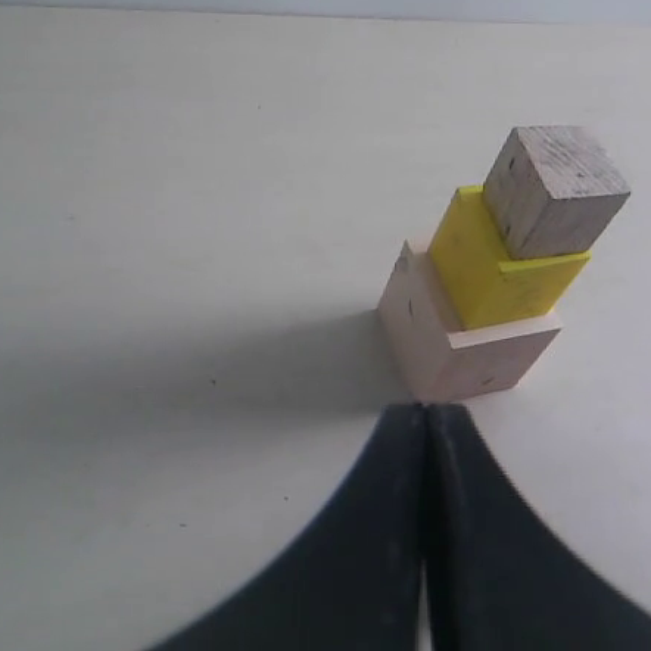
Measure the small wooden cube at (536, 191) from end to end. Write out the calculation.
Actual span ≈ 7.2 cm
Opposite edges: (485, 198), (623, 181)
Span in the image = √((623 − 485)² + (198 − 181)²) = 139 px
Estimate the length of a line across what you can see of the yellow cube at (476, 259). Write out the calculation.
Actual span ≈ 8.1 cm
Opposite edges: (435, 234), (552, 305)
Span in the image = √((552 − 435)² + (305 − 234)²) = 137 px
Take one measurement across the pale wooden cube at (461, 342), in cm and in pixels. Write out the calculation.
Actual span ≈ 10.6 cm
Opposite edges: (381, 299), (521, 374)
Span in the image = √((521 − 381)² + (374 − 299)²) = 159 px
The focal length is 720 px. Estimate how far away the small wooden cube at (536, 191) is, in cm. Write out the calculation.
Distance = focal length × actual span ÷ span in the image = 720 × 7.2 ÷ 139 = 37.3 cm
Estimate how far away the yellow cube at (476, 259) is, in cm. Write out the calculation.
Distance = focal length × actual span ÷ span in the image = 720 × 8.1 ÷ 137 = 42.6 cm
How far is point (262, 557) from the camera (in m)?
0.390
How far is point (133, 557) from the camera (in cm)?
37.2
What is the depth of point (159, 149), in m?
0.542
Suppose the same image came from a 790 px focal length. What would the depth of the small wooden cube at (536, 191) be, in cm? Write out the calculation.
Distance = focal length × actual span ÷ span in the image = 790 × 7.2 ÷ 139 = 40.9 cm
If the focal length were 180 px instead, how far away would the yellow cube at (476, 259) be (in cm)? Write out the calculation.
Distance = focal length × actual span ÷ span in the image = 180 × 8.1 ÷ 137 = 10.6 cm
